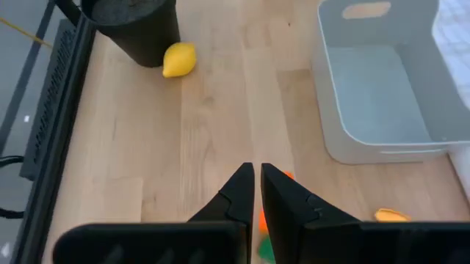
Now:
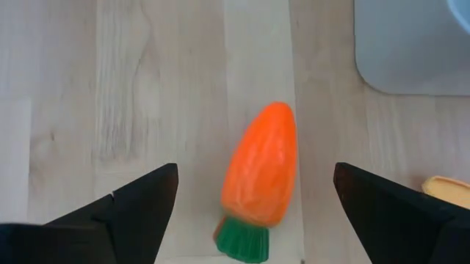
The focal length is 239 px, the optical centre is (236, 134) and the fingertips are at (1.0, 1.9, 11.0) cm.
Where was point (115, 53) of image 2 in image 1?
[191, 149]
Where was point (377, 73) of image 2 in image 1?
[338, 153]
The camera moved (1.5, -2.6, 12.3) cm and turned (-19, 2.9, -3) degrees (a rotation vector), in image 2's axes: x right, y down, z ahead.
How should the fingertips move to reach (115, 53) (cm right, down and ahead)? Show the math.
In image 1: (191, 149)
Lens distortion: small
Without the rotation = (191, 149) rotated by (19, -2.9, 3) degrees = (178, 65)
Shift in x = 178 - 115 = 63 px
Pixels from centre = 178 - 236 = -58 px
Depth = (focal length · move right - pixels from centre · move ahead) / shift = (239 · 1.5 - (-58) · 12.3) / 63 = (358.5 - (-713.4)) / 63 = 1071.9 / 63 = 17.0 cm
Right of the camera ≈ -8.7 cm
Down from the camera ≈ -5.9 cm
From the fingertips = (right, down, depth) - fingertips = (-8.7, -5.9, 17.0) - (1.0, 1.9, 11.0) = (-9.7, -7.8, 6.0) cm
Between the fingers? no
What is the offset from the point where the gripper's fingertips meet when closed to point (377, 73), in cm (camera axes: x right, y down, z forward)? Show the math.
In image 1: (338, 153)
Lens distortion: small
Without the rotation = (338, 153) rotated by (19, -2.9, 3) degrees = (327, 78)
Shift in x = 327 - 377 = -50 px
Pixels from centre = 327 - 236 = 91 px
Depth = (focal length · move right - pixels from centre · move ahead) / shift = (239 · 1.5 - 91 · 12.3) / (-50) = (358.5 - 1119.3) / (-50) = -760.8 / (-50) = 15.2 cm
Right of the camera = (x - centre x) · depth / focal length = (377 - 236) · 15.2 / 239 = 9.0 cm
Down from the camera = (y - centre y) · depth / focal length = (73 - 134) · 15.2 / 239 = -3.9 cm
From the fingertips = (right, down, depth) - fingertips = (9.0, -3.9, 15.2) - (1.0, 1.9, 11.0) = (8.0, -5.8, 4.2) cm
Between the fingers? no
